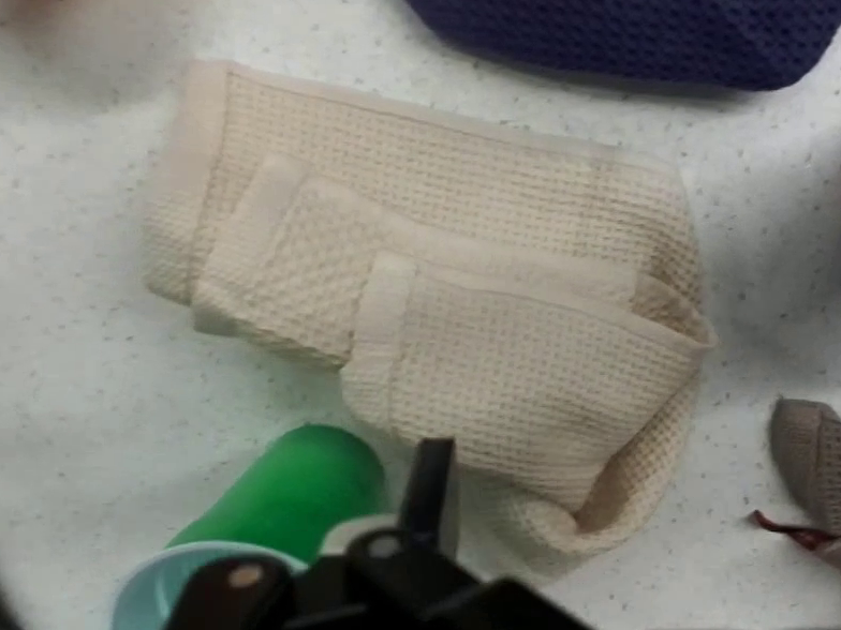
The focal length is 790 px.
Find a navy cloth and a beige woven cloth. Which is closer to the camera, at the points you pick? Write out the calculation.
Navy cloth: at (740, 44), depth ≈ 26.0 cm
Beige woven cloth: at (444, 253), depth ≈ 30.9 cm
Comparison: 26.0 < 30.9
Closer to the camera: navy cloth
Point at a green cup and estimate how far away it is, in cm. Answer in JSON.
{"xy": [311, 485], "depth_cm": 30.5}
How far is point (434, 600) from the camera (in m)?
0.100
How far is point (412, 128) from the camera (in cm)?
30.8
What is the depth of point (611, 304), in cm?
31.0
